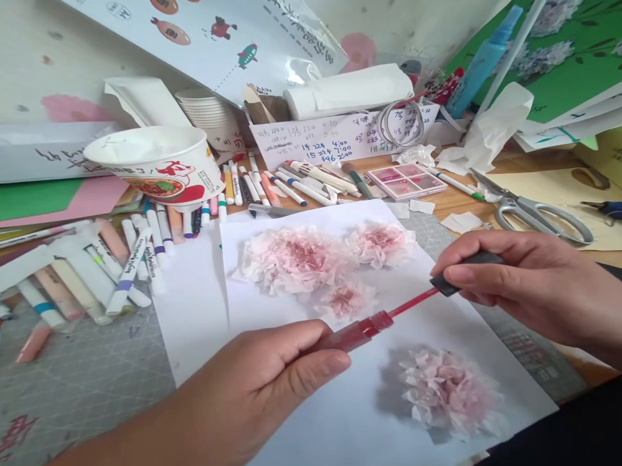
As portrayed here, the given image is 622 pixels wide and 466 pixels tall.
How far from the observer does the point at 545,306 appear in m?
0.090

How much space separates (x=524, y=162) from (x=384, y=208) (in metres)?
0.345

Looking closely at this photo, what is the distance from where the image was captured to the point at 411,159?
1.214 ft

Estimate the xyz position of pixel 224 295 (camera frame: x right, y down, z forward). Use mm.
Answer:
(-80, 79, 238)

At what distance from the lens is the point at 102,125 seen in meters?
0.381

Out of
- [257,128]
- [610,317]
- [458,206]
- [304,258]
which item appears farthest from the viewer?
[257,128]

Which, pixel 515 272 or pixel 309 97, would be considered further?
pixel 309 97

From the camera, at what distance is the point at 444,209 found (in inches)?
11.34

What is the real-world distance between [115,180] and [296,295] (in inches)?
13.10

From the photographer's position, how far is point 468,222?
0.264 m

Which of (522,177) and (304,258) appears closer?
(304,258)

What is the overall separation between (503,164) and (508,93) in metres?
0.146

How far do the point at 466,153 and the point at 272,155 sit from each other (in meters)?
0.349

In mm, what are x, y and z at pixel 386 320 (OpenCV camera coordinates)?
(46, 71, 133)

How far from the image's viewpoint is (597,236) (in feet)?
0.730

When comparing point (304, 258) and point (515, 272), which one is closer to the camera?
point (515, 272)

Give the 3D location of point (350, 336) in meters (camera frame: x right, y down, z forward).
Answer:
(0.024, 0.082, 0.135)

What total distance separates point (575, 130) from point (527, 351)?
1.312 ft

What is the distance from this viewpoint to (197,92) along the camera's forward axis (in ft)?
1.292

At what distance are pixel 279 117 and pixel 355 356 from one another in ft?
1.373

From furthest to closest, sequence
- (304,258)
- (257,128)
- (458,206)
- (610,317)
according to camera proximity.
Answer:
1. (257,128)
2. (458,206)
3. (304,258)
4. (610,317)

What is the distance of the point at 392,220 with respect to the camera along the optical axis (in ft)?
0.908

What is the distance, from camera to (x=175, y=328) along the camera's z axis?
225 millimetres
